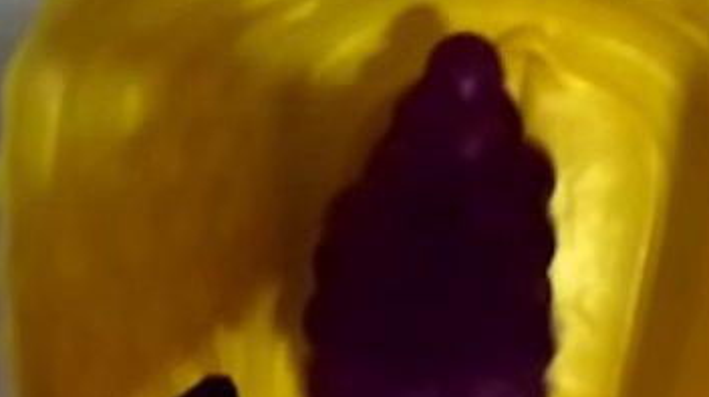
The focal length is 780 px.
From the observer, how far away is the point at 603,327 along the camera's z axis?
0.228 meters

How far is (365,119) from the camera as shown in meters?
0.213

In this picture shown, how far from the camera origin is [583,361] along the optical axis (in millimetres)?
230

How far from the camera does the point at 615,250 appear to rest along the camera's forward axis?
22.3 cm

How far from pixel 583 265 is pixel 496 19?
3.09 inches

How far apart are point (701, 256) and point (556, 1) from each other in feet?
0.285

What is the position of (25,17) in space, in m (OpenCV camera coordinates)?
(-0.108, -0.058, 0.232)

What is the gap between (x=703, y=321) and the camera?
212 millimetres

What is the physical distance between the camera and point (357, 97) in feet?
0.691

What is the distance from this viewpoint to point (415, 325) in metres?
0.194

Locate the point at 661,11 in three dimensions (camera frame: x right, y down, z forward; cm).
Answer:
(7.9, -5.0, 18.9)

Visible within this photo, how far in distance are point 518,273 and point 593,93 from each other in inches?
2.33

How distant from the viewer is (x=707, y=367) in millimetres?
210

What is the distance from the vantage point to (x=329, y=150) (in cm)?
21.4

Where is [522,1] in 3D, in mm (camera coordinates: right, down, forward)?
(43, -52, 198)

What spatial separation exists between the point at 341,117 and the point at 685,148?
0.099 meters

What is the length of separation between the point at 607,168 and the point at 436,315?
2.76 inches

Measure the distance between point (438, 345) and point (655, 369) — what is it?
0.079 metres
